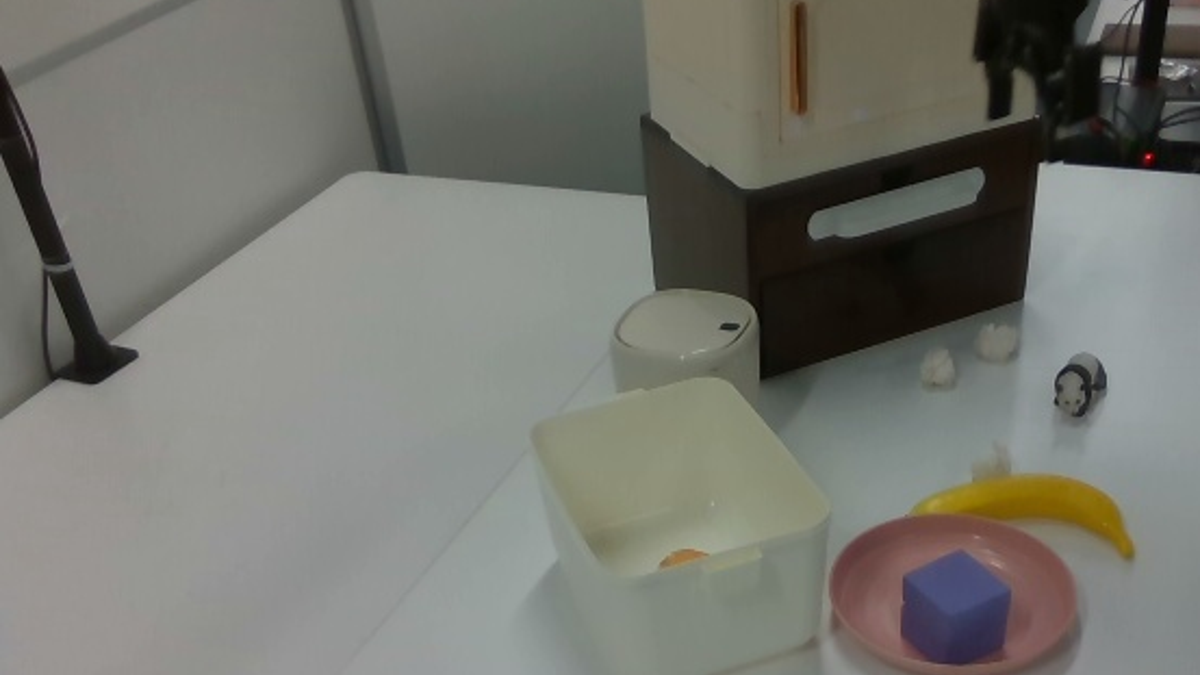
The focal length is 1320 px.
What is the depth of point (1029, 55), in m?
1.064
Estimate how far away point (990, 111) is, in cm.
116.4
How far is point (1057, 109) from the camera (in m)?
1.068
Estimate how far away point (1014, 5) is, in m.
1.036
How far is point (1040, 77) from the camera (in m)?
1.064
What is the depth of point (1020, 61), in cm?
109.4
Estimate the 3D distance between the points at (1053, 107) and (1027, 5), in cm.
8.4
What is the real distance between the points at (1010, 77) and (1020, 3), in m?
0.121
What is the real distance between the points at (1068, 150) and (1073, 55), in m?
0.090
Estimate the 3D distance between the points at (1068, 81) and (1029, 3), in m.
0.067
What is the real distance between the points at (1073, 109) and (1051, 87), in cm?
3.2
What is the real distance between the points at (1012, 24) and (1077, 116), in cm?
10.2
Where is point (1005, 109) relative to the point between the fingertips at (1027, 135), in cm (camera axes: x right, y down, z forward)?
-1.2, -3.1, 2.8
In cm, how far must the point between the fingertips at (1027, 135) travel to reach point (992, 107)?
4.5
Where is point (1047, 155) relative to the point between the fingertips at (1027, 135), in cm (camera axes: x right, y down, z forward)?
0.6, 2.7, -4.0
